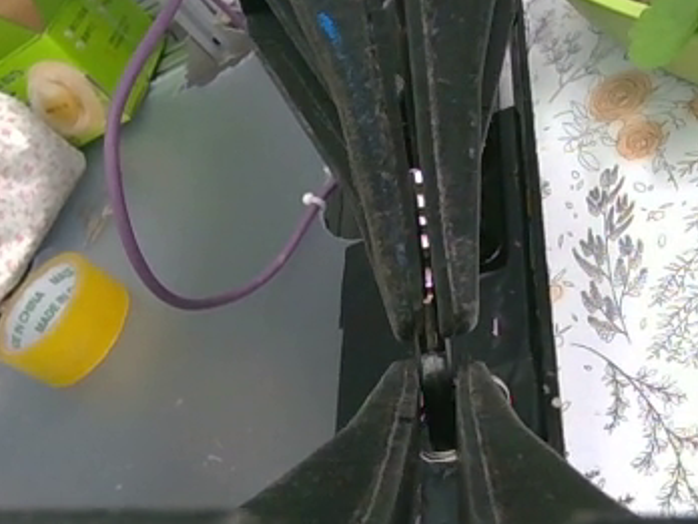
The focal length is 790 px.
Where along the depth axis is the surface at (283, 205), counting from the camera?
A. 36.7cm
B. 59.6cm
B. 59.6cm
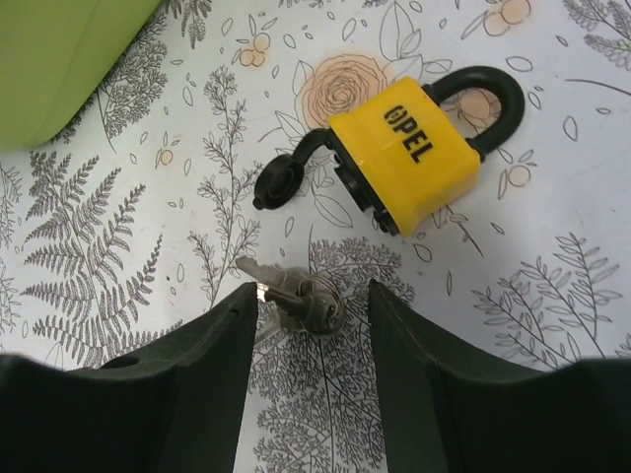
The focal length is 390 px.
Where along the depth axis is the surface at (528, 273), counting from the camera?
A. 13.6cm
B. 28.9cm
A. 13.6cm
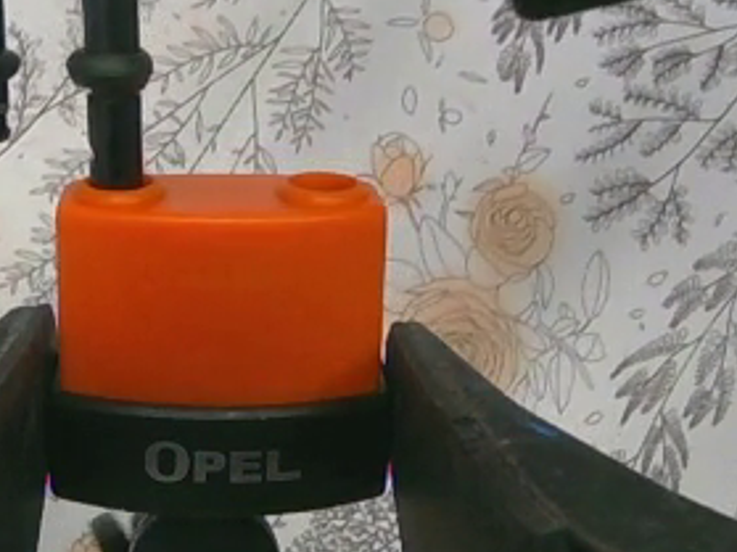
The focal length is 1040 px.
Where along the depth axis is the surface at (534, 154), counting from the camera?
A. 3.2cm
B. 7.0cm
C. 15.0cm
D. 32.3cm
D. 32.3cm
